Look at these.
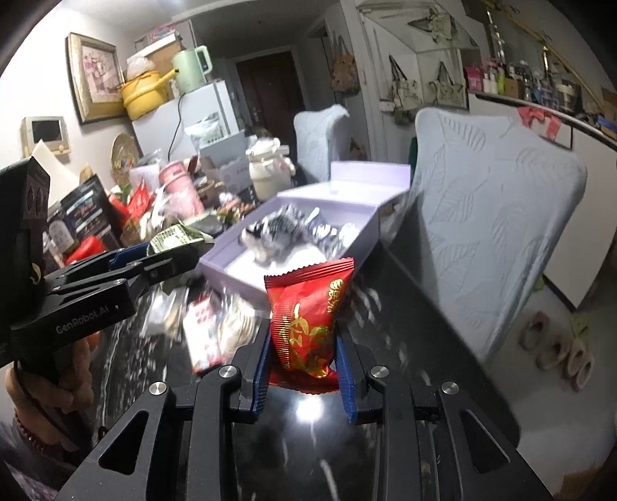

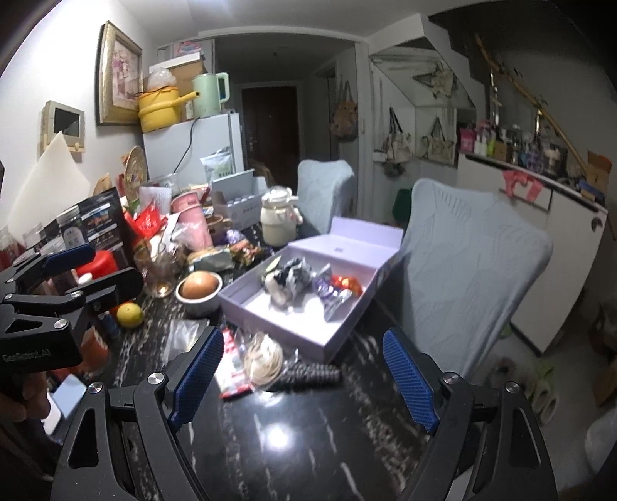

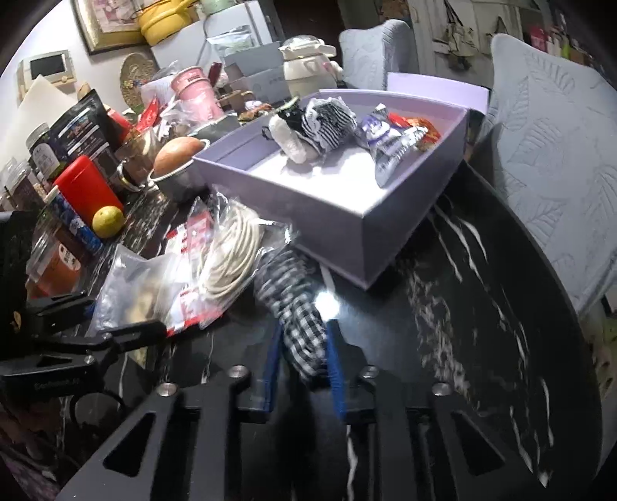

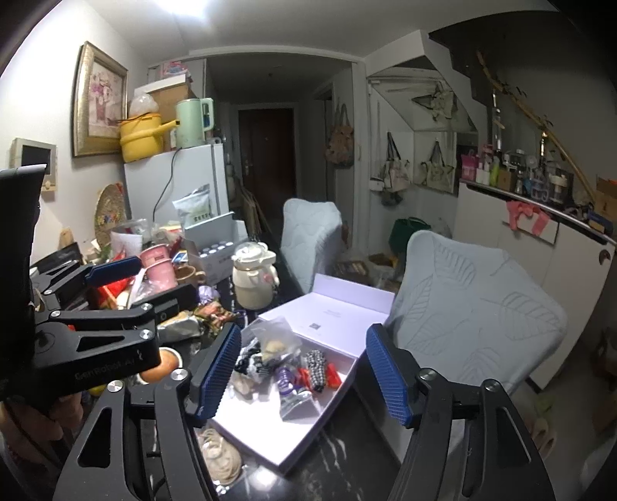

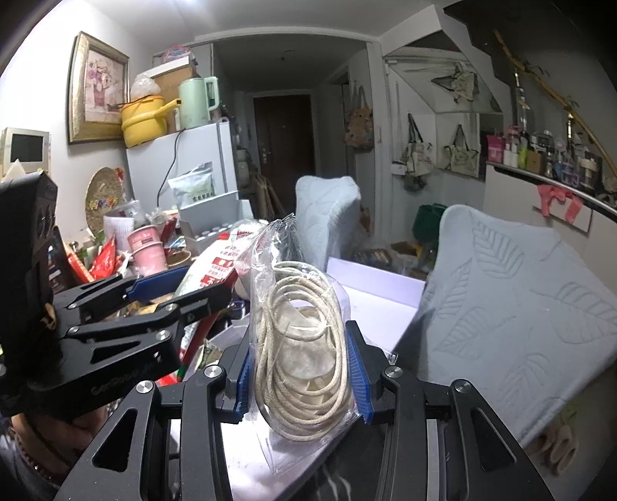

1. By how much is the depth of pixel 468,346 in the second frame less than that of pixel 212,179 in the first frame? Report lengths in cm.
25.5
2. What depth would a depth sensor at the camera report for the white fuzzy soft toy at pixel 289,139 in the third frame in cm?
22.4
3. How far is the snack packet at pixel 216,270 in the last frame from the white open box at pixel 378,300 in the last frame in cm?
36.2
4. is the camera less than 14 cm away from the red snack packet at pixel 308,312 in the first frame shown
Yes
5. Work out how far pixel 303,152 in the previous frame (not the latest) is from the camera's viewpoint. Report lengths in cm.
353.7
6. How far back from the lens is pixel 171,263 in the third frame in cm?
19.3
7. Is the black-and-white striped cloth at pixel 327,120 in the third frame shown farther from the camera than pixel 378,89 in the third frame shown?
No
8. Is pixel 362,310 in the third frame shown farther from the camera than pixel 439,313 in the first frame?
No
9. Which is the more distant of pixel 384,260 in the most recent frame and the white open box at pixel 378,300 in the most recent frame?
pixel 384,260 in the most recent frame
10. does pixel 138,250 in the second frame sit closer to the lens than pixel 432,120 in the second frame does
Yes
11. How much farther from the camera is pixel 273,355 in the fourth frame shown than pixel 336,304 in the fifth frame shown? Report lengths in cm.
27.1
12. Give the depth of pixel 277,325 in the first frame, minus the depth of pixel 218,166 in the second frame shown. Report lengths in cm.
-67.8
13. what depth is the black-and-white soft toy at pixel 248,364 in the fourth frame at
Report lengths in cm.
35.8
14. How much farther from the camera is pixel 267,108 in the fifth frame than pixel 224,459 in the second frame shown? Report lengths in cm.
293.5
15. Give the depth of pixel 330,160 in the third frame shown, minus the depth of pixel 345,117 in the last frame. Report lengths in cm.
-235.7
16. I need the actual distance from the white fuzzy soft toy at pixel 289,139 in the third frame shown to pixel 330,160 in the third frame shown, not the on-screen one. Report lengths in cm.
5.2
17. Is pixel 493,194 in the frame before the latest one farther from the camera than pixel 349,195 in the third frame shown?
Yes
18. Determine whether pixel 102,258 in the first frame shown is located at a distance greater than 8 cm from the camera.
Yes
